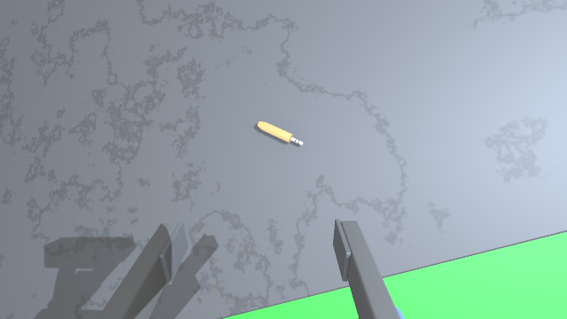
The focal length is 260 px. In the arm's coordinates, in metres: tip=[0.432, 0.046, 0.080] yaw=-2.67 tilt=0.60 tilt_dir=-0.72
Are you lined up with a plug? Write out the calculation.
Plug: at (278, 132)
Going straight down, the gripper lands at: (307, 211)
Offset right in the image ≈ -0.027 m
Offset up in the image ≈ 0.083 m
Image right, in the arm's axes = (cos(yaw), sin(yaw)) = (cos(-2.67), sin(-2.67)) = (-0.891, -0.454)
Image up, in the arm's axes = (-sin(yaw), cos(yaw)) = (0.454, -0.891)
Move = offset right × image right + offset up × image up = -0.027 × (-0.891, -0.454) + 0.083 × (0.454, -0.891) = (0.062, -0.062) m
New position = tip + move = (0.432, 0.046) + (0.062, -0.062) = (0.494, -0.016) m
Length of the move = √(0.062² + (-0.062)²) = 0.088 m
Lined up (within 0.02 m)? 0.088 ≥ 0.02, so no
